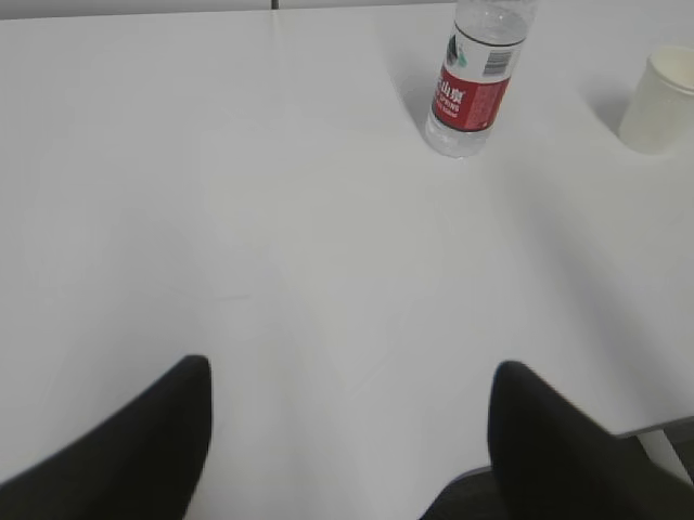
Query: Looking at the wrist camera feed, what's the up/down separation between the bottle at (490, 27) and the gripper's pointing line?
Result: 8.4 centimeters up
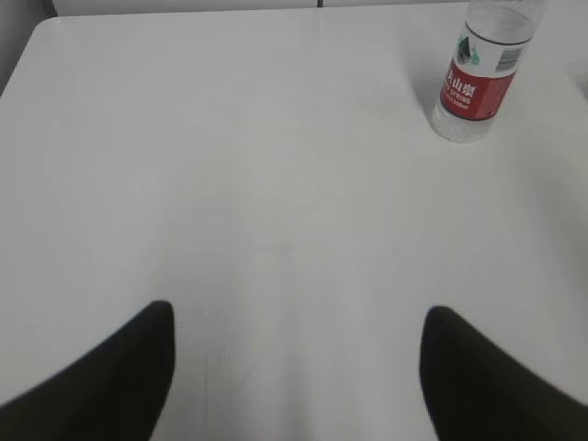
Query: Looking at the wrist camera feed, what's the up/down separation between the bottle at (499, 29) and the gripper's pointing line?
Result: 7.9 centimeters up
